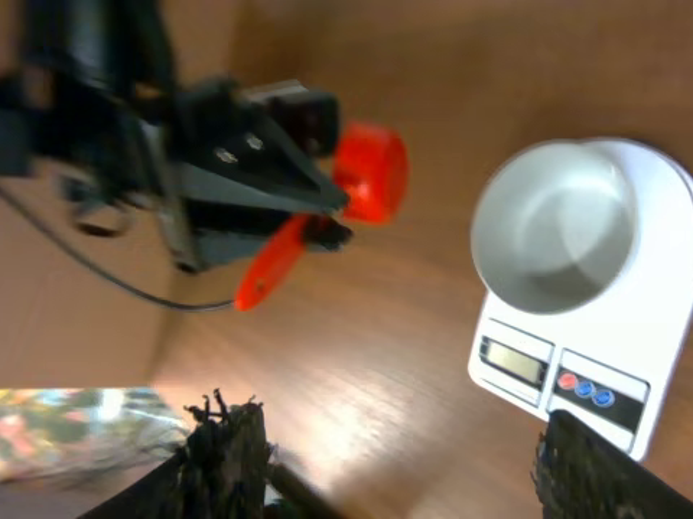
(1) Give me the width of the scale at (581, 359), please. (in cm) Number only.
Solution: 15.5
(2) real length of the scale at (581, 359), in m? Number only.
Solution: 0.223
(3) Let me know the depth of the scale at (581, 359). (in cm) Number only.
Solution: 35.4
